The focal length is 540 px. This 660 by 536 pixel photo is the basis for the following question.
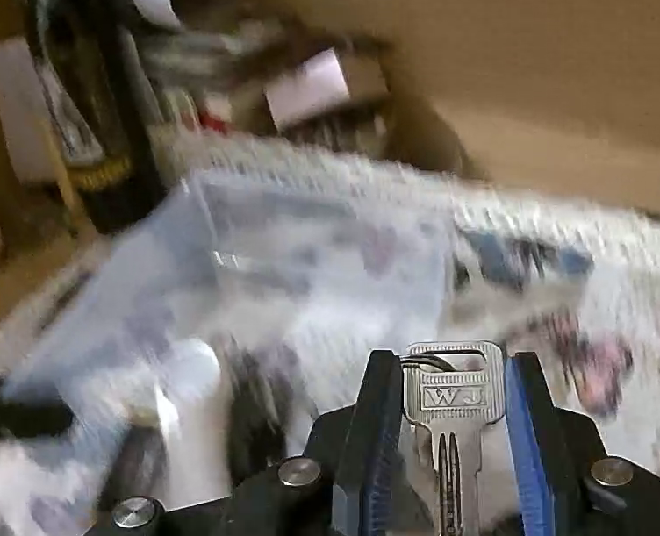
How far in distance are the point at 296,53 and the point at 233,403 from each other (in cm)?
25.9

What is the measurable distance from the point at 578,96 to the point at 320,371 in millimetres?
269

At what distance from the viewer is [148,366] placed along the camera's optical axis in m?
0.31

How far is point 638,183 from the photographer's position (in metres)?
0.37

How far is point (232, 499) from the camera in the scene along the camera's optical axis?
0.08 meters

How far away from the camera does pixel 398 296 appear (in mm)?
318

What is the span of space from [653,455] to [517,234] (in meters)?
0.17

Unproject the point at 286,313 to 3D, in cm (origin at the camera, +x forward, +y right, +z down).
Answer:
(33.1, -2.7, 2.8)

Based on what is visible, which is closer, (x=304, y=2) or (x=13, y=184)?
(x=304, y=2)

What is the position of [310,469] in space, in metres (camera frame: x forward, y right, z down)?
(0.083, -0.004, 0.032)

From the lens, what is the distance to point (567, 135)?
380 mm

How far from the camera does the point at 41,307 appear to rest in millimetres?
372

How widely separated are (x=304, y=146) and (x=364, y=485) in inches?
13.52

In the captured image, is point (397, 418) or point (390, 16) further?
point (390, 16)

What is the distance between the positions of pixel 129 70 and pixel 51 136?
11.1 cm

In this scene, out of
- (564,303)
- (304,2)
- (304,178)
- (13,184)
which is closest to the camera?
(564,303)

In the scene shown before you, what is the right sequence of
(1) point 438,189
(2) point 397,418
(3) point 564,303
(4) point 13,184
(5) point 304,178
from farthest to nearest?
(4) point 13,184, (5) point 304,178, (1) point 438,189, (3) point 564,303, (2) point 397,418

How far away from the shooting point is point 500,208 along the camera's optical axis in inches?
13.90

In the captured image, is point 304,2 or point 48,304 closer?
point 48,304

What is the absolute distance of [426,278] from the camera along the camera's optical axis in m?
0.31

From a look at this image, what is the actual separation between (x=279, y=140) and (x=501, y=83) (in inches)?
6.89

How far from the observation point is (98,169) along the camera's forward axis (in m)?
0.40

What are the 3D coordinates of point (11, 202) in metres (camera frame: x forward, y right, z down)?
(0.492, -0.335, -0.061)
